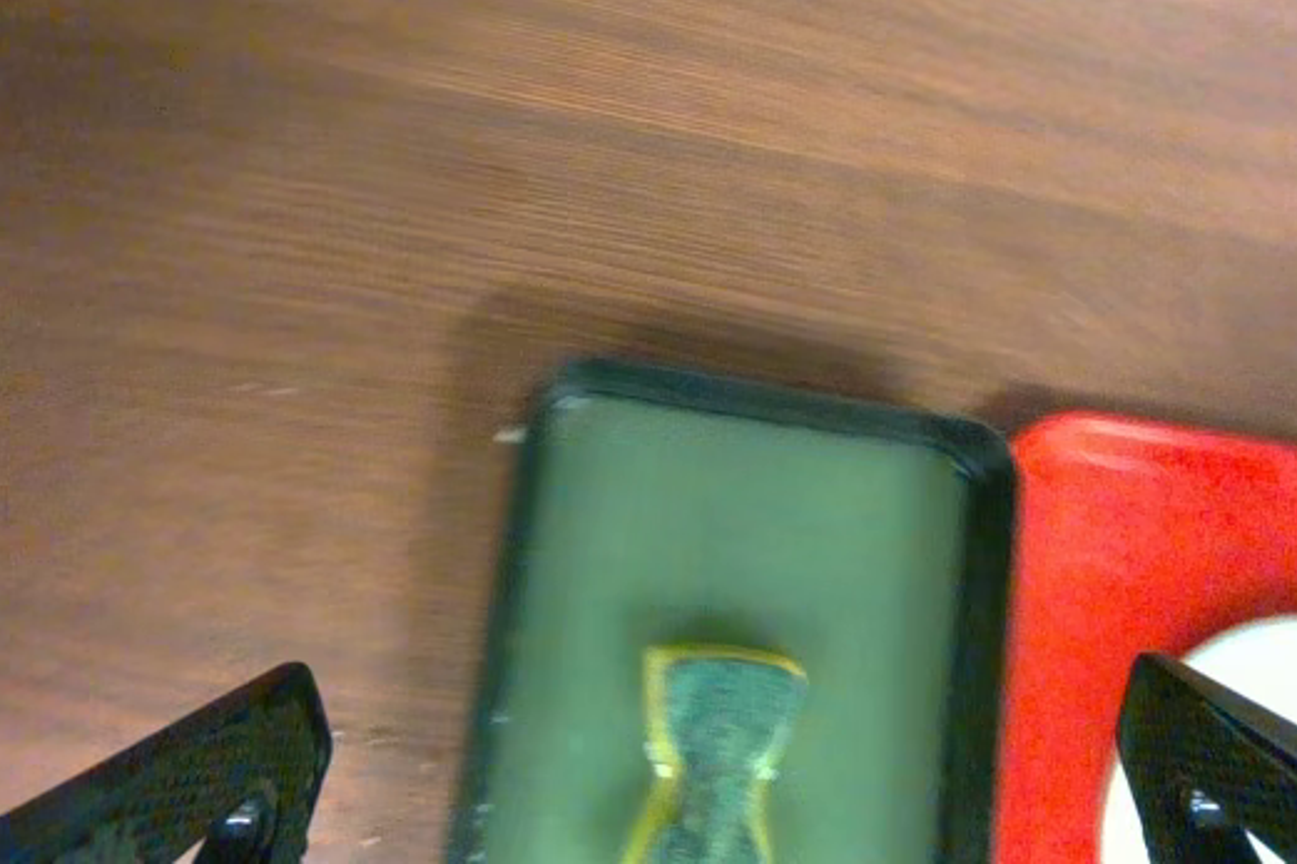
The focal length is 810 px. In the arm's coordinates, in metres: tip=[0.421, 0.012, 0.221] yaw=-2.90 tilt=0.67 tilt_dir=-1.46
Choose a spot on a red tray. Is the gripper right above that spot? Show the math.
Red tray: at (1201, 531)
Where the gripper would land: (664, 623)
Gap right in the picture ≈ 0.233 m
Gap up in the picture ≈ 0.039 m
Picture right, in the arm's axes = (cos(yaw), sin(yaw)) = (cos(-2.90), sin(-2.90)) = (-0.971, -0.239)
Picture up, in the arm's axes = (-sin(yaw), cos(yaw)) = (0.239, -0.971)
Move = gap right × picture right + gap up × picture up = 0.233 × (-0.971, -0.239) + 0.039 × (0.239, -0.971) = (-0.217, -0.094) m
Goal = tip + move = (0.421, 0.012) + (-0.217, -0.094) = (0.204, -0.082) m
Length of the move = √((-0.217)² + (-0.094)²) = 0.236 m
Lined up (within 0.02 m)? 0.236 ≥ 0.02, so no
